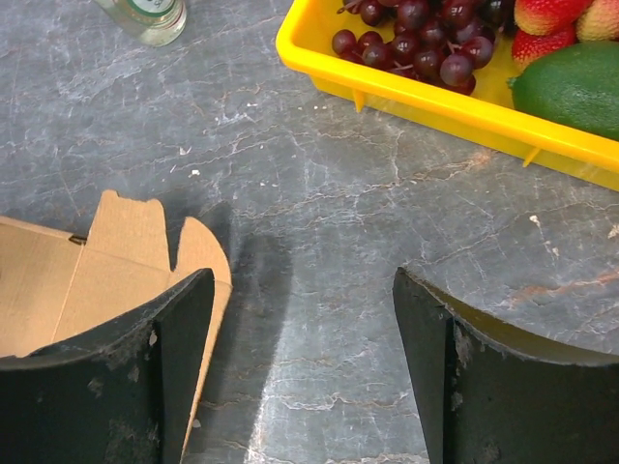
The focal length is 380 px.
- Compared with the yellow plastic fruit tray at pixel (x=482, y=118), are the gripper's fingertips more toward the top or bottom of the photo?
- The gripper's fingertips are closer to the bottom edge than the yellow plastic fruit tray at pixel (x=482, y=118).
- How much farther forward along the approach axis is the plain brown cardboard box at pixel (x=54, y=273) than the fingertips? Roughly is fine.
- Close to 4 inches.
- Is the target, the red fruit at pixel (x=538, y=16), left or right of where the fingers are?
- Right!
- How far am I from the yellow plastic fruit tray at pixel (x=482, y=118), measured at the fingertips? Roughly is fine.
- Estimated at 6 inches.
